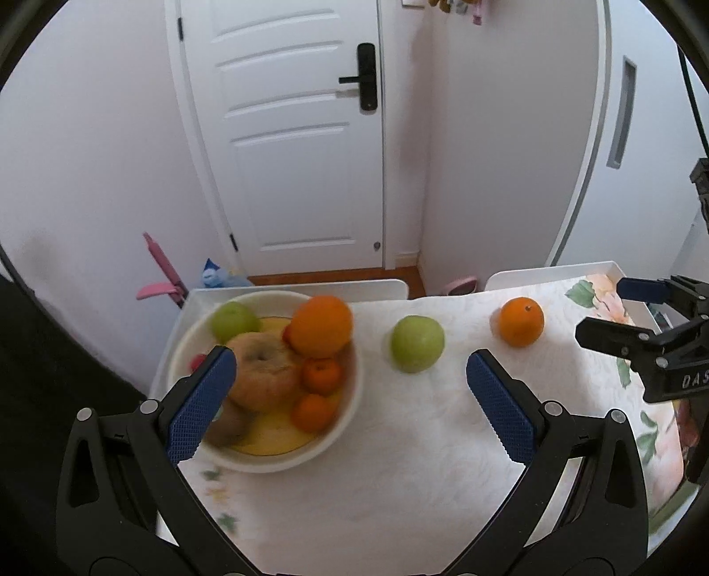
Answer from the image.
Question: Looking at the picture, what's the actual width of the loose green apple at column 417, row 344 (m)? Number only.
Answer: 0.053

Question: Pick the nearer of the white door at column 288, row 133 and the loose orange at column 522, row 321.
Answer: loose orange

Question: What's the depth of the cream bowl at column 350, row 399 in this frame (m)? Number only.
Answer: 0.211

